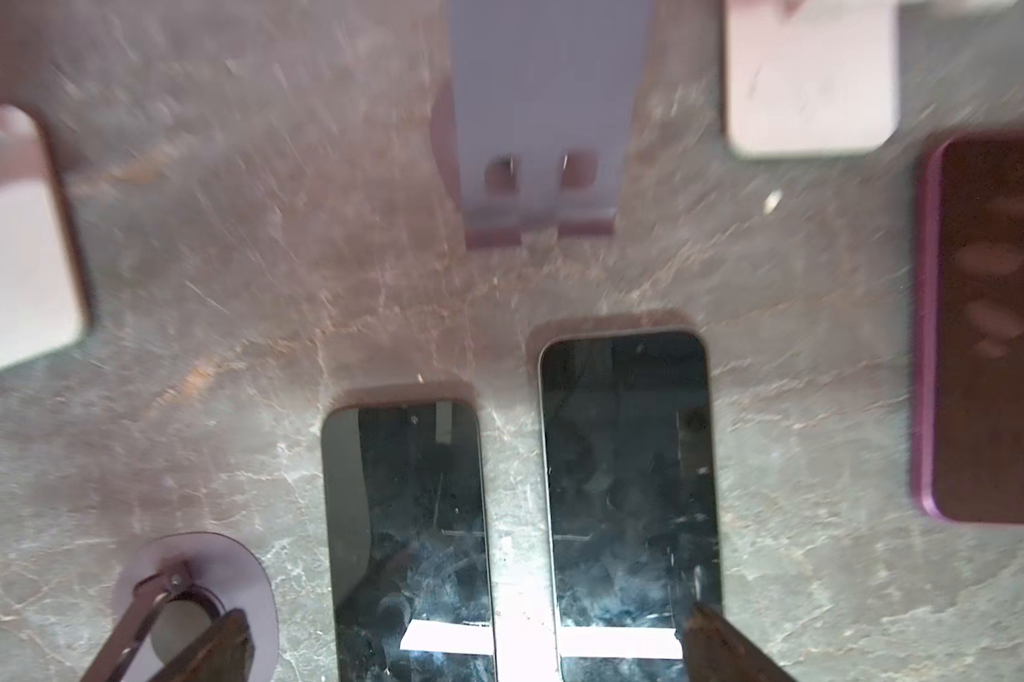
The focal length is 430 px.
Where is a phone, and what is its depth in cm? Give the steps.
Pixel: (623, 387)
Endpoints: (549, 521), (716, 511)
Span in the image = √((716 − 549)² + (521 − 511)²) = 167 px
Real span ≈ 6.9 cm
Depth = focal length × real span ÷ span in the image = 430 × 6.9 ÷ 167 = 17.8 cm
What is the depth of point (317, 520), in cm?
20.3
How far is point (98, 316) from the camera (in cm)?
21.2
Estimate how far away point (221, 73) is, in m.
0.209
